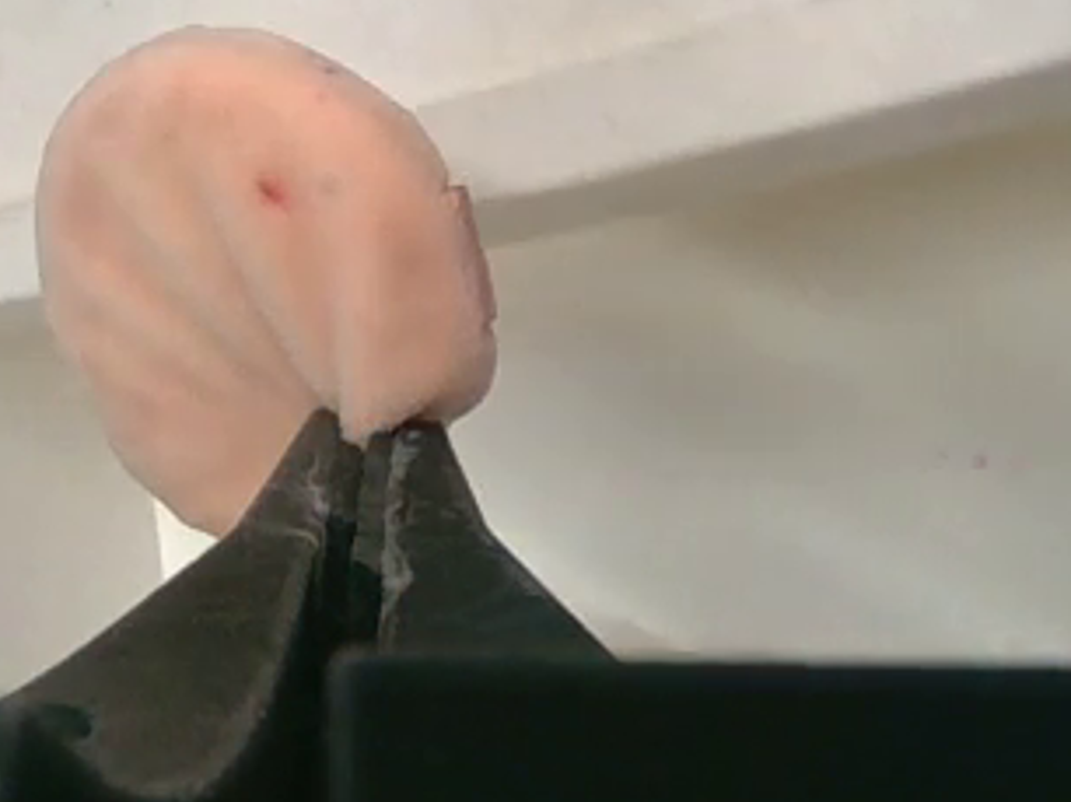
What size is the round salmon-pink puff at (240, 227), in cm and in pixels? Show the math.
True span: about 3.8 cm
Endpoints: (148, 43), (330, 407)
Apparent span = sqrt((330 - 148)^2 + (407 - 43)^2) = 407 px
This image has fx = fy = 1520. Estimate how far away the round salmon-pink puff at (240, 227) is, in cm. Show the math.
Distance from the camera = focal length * true span / apparent span = 1520 * 3.8 / 407 = 14.2 cm
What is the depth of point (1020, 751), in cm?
3.3
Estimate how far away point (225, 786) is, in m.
0.05
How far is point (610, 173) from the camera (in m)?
0.19
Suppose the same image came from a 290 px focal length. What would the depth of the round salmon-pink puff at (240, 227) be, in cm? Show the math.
Distance from the camera = focal length * true span / apparent span = 290 * 3.8 / 407 = 2.7 cm
